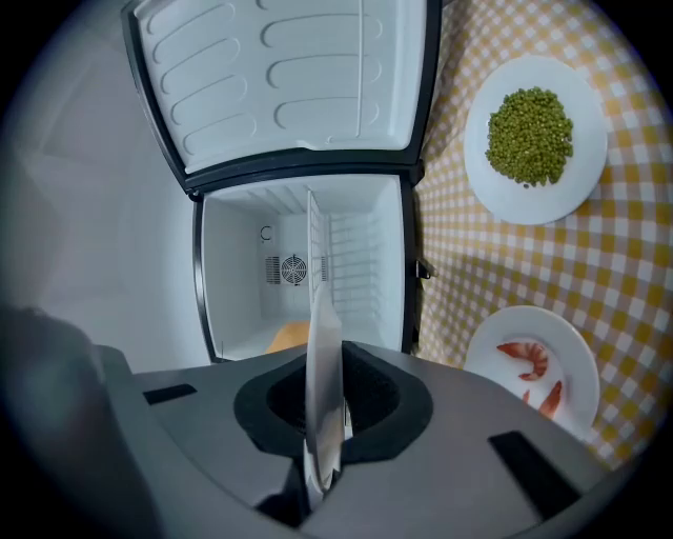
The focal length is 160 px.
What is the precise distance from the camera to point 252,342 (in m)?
0.363

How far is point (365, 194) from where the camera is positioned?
13.50 inches

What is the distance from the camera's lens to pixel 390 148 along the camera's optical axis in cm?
17.8

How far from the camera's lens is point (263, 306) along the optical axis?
1.642 feet

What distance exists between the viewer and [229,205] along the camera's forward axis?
1.117 ft

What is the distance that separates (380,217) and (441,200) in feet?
0.603

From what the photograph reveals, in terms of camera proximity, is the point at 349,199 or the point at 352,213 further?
the point at 352,213

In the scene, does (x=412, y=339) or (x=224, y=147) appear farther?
(x=412, y=339)

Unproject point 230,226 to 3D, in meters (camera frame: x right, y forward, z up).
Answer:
(-0.280, 0.364, 0.102)

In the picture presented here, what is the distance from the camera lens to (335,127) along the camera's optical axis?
188mm

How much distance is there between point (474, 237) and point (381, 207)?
249 millimetres

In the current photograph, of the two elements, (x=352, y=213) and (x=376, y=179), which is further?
(x=352, y=213)

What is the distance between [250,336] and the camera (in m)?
0.390

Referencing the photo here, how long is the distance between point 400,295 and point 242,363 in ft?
0.938

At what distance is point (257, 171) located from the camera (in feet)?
0.763

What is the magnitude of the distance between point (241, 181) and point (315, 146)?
0.581 ft

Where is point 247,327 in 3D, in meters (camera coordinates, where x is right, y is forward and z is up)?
(-0.265, 0.412, -0.181)
